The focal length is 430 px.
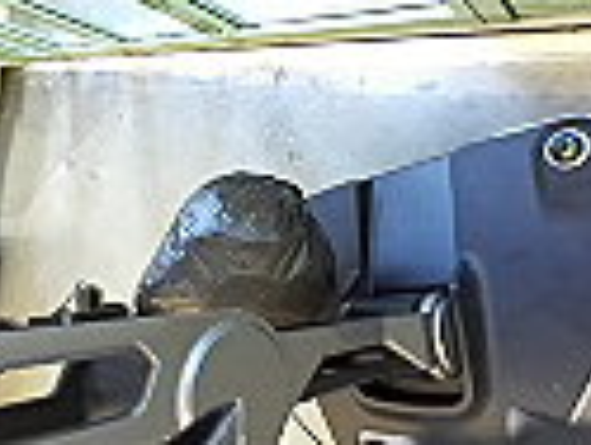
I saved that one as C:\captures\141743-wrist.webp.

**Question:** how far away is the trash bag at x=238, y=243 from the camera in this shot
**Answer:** 56 cm

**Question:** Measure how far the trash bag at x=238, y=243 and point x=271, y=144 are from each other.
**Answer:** 84 cm

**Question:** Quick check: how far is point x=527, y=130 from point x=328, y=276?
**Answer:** 36 cm

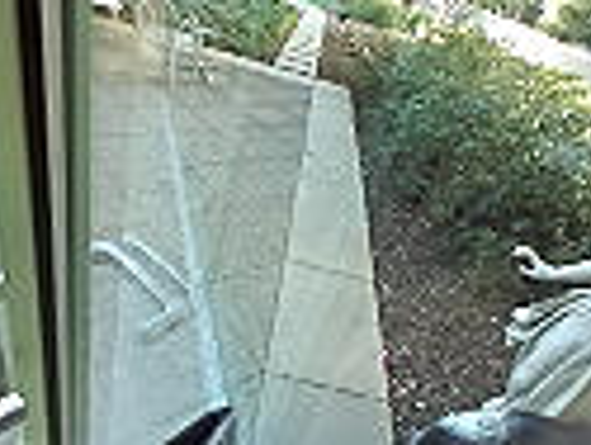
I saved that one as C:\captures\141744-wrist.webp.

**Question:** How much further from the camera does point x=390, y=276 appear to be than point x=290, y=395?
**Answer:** 36 cm

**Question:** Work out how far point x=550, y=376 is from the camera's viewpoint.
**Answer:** 102 cm

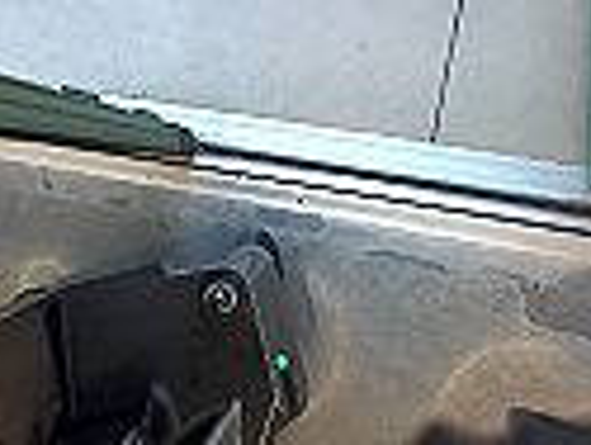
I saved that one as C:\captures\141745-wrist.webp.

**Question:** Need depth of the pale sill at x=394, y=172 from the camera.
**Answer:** 94 cm

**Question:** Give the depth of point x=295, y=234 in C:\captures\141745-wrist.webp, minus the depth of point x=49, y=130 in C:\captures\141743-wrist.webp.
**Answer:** -189 cm

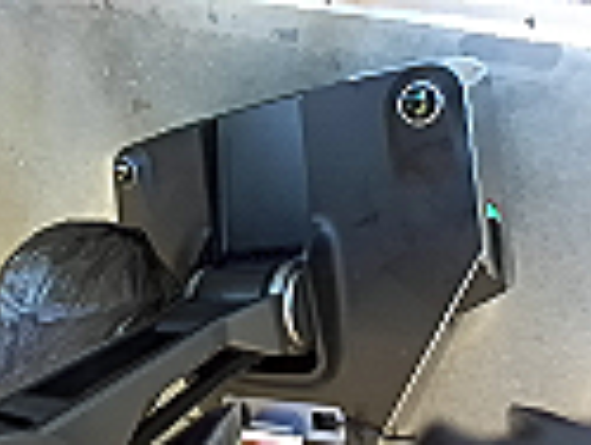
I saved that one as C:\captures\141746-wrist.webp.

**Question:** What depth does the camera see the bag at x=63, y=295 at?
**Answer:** 45 cm

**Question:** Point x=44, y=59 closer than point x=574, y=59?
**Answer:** no

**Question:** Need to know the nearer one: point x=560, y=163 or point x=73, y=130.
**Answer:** point x=560, y=163

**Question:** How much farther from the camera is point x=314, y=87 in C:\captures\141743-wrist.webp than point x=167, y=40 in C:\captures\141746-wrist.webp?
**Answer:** 22 cm

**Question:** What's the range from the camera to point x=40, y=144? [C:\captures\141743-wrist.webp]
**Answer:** 298 cm

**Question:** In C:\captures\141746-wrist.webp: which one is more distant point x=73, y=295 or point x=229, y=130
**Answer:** point x=229, y=130

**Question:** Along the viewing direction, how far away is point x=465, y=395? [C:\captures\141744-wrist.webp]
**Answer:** 170 cm

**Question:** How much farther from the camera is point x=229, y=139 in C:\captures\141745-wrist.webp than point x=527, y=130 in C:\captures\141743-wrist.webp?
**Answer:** 40 cm

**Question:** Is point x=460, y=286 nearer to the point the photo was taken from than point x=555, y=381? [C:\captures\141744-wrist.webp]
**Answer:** no

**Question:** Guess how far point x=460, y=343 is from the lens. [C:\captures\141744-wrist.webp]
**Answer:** 177 cm

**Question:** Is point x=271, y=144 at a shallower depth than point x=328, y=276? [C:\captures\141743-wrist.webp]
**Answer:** no

